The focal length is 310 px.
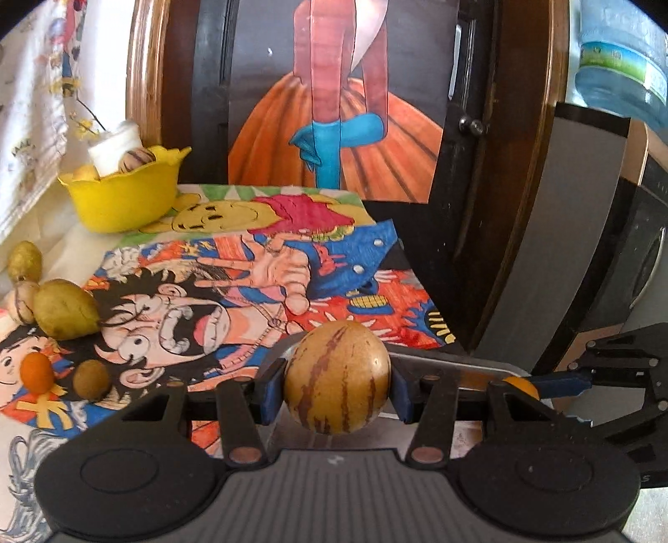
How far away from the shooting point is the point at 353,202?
0.543m

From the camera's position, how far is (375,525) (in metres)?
0.041

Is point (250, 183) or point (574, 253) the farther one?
point (250, 183)

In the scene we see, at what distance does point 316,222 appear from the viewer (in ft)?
1.486

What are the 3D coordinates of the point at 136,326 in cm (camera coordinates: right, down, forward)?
(-17.3, 3.2, 22.6)

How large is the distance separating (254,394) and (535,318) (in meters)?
0.751

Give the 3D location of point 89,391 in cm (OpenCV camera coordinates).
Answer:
(-16.9, 6.9, 15.2)

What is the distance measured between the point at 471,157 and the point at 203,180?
31.37 inches

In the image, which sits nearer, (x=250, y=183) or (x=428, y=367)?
(x=428, y=367)

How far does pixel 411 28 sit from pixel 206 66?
54.3 cm

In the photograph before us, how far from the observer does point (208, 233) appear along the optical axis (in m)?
0.373

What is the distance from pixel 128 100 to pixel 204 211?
291mm

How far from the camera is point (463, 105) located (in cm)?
75.0

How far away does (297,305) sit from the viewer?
0.907 feet

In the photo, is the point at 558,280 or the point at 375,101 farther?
the point at 375,101

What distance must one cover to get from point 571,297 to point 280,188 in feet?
2.126

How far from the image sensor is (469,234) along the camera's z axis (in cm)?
92.6

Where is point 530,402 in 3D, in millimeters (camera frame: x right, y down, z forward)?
(57, 33, 74)

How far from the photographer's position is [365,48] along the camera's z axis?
0.614m

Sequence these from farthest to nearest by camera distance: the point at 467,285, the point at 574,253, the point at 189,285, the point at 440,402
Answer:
the point at 467,285
the point at 574,253
the point at 189,285
the point at 440,402

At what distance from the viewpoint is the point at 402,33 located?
601 millimetres

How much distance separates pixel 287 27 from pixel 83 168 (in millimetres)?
569

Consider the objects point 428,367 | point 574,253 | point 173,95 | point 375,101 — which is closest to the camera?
point 428,367
